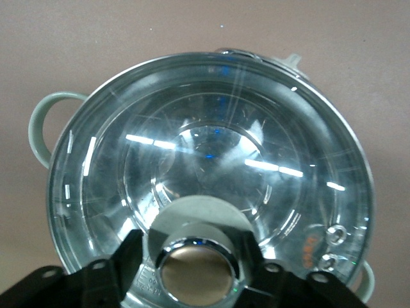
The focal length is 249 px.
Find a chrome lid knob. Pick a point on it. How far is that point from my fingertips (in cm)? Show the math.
Where the fingertips would meet: at (191, 250), depth ≈ 16.4 cm
Chrome lid knob: at (195, 273), depth ≈ 13.0 cm
Forward = object depth − fingertip depth = 13.0 − 16.4 = -3.4 cm
Right of the fingertips ≈ 0.4 cm
Down from the fingertips ≈ -0.1 cm
Straight-line distance = √(forward² + right² + down²) = √((-3.4)² + 0.4² + (-0.1)²) = 3.4 cm
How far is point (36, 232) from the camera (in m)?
0.36
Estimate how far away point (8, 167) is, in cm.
33.8
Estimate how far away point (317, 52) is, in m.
0.27
